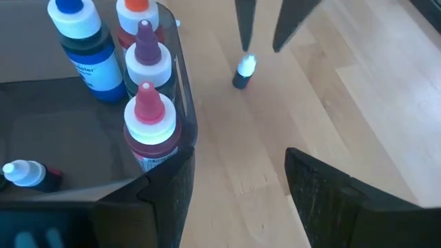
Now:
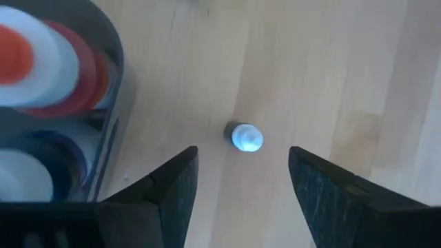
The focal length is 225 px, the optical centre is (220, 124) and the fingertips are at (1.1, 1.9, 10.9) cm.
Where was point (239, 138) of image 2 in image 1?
[241, 67]
